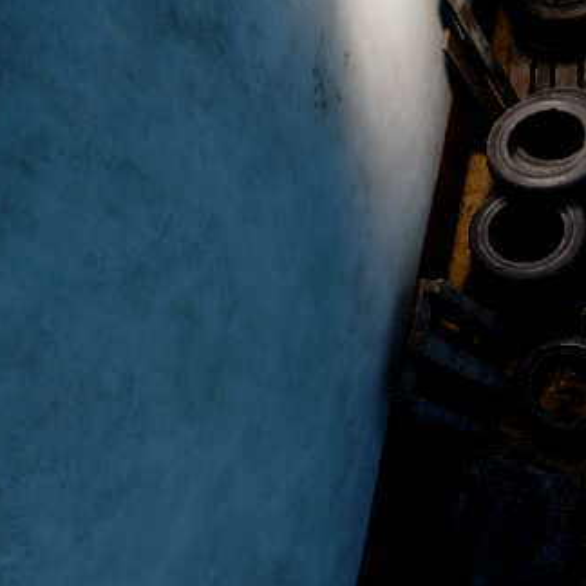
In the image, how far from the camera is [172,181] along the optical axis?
1548 mm

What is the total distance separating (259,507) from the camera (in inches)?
87.6

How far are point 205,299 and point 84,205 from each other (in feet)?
1.83

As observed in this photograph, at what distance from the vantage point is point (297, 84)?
83.3 inches

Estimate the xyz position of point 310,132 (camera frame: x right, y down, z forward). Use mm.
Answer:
(55, -622, 2251)

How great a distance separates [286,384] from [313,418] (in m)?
0.36

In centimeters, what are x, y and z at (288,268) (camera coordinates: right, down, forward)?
(-3, -9, 222)

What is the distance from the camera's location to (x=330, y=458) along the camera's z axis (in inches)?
111

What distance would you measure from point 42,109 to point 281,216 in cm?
108

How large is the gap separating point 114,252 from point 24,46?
0.49 m

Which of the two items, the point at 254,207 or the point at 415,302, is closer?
the point at 254,207

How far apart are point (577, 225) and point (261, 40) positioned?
8.37 feet

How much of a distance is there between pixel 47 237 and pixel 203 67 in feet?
2.35

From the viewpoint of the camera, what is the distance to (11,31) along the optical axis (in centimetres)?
107

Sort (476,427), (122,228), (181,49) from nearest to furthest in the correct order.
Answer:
(122,228) < (181,49) < (476,427)

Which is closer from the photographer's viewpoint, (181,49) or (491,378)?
(181,49)

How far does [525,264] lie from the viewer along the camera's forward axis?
12.1 feet

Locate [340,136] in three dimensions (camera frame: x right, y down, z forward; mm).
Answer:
(193, -676, 2516)

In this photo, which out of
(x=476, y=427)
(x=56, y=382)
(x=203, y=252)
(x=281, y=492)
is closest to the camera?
(x=56, y=382)

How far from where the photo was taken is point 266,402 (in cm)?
218

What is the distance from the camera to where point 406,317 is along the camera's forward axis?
3722 millimetres

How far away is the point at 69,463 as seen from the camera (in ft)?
4.36

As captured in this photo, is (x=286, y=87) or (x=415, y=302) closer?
(x=286, y=87)
